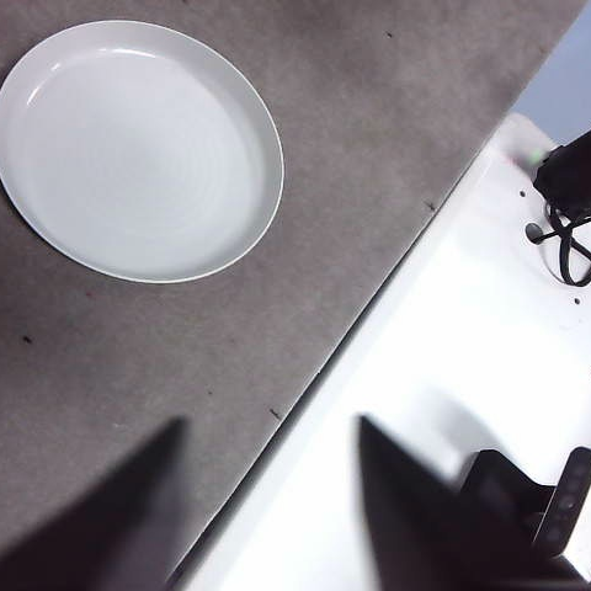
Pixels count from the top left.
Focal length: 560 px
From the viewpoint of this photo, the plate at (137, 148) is 37.8 centimetres away.
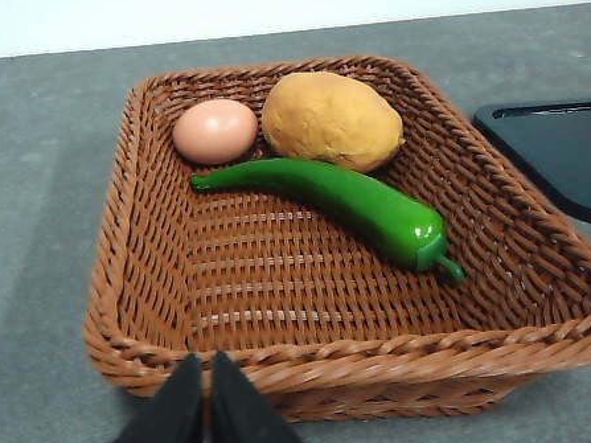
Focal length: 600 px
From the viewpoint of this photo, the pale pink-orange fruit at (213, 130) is 39.5 centimetres away.
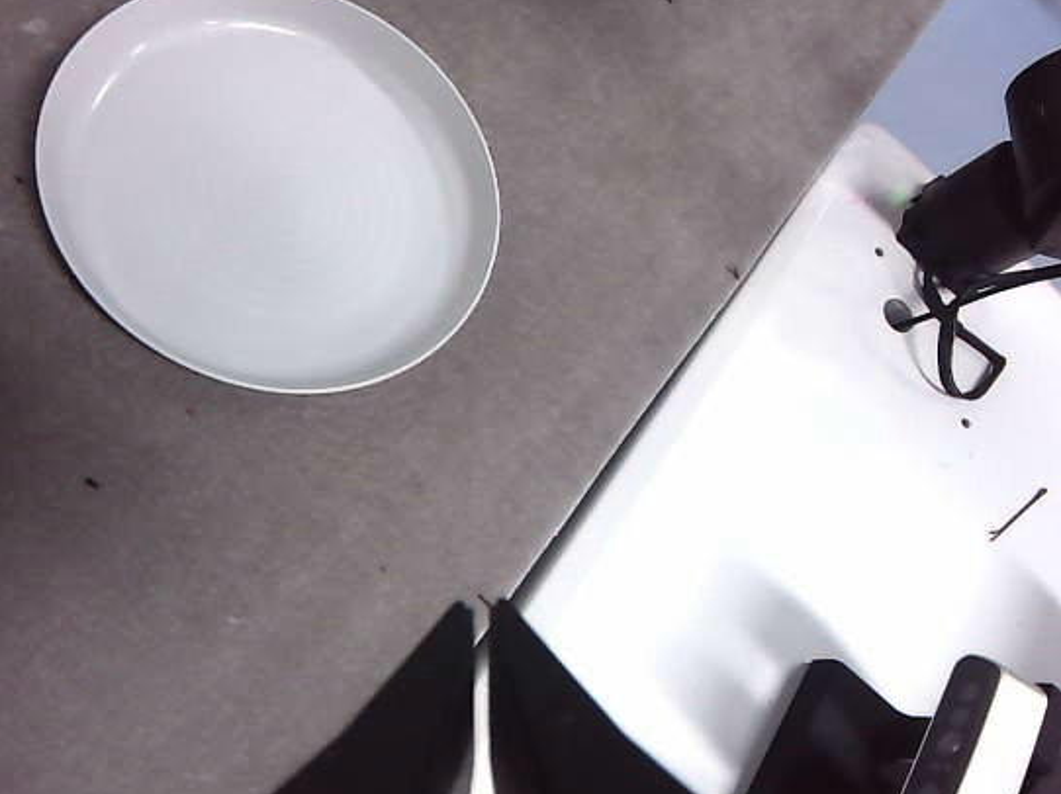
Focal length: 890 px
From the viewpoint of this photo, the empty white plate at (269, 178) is 38.0 centimetres away.
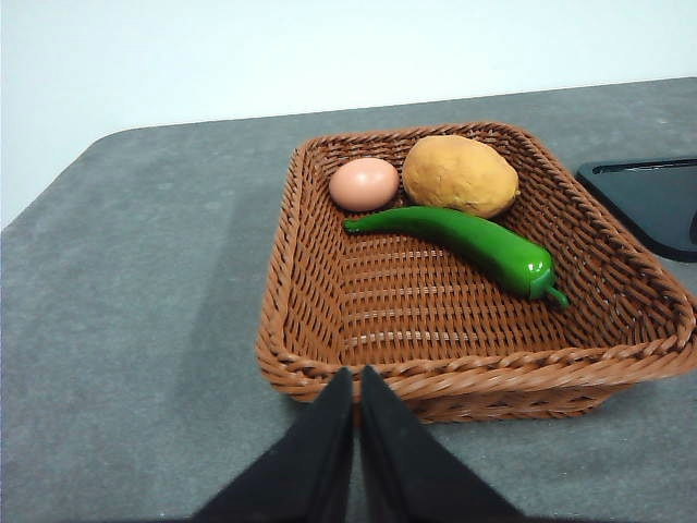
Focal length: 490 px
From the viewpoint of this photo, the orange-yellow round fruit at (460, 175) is 36.1 centimetres away.
